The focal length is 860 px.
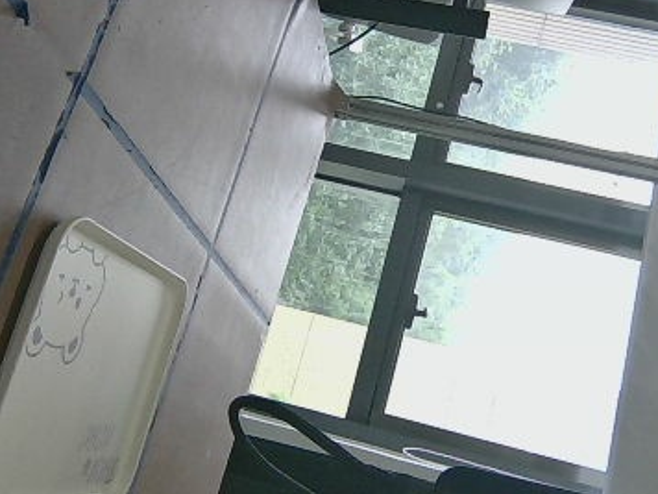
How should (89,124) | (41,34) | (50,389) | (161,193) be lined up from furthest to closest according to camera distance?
(161,193), (50,389), (89,124), (41,34)

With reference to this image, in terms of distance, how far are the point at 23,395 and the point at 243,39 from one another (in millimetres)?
450

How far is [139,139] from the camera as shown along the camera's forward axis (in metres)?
0.710

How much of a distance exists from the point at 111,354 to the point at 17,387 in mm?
154

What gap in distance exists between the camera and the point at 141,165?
727 millimetres

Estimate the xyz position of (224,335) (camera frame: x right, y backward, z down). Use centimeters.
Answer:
(-13.4, -112.1, 11.4)

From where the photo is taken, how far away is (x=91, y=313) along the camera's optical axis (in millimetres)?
700

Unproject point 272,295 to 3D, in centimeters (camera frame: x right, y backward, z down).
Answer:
(-8.6, -133.0, 7.3)

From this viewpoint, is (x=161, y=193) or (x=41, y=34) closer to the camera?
(x=41, y=34)

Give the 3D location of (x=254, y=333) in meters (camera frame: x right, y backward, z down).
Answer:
(-0.109, -1.268, 0.126)

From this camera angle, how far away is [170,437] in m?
0.991

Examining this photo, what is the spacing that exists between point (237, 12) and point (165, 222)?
0.764 ft

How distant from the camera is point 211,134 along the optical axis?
0.879 metres

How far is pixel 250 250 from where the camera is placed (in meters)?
1.145

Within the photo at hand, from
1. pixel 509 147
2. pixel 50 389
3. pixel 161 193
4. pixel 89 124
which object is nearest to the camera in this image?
pixel 89 124

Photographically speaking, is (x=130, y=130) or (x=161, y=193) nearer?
(x=130, y=130)

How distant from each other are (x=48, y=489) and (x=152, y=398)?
0.180 metres

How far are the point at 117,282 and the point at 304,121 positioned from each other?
593 millimetres

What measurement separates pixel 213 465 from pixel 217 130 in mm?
531

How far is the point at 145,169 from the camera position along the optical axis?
0.738m

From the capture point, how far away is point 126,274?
2.452 feet

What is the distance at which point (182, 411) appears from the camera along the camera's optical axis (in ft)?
3.307
